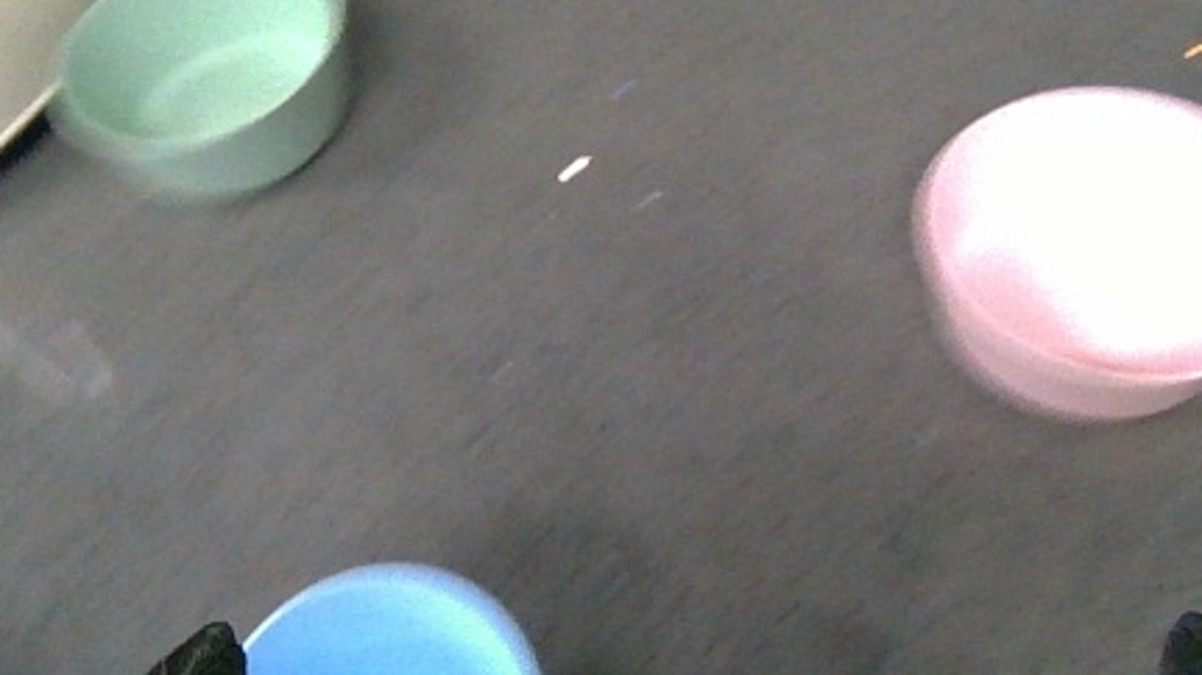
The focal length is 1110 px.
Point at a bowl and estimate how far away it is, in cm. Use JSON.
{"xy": [202, 82], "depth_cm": 50.3}
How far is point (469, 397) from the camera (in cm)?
40.2
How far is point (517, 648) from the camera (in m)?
0.251
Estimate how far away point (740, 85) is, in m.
0.477
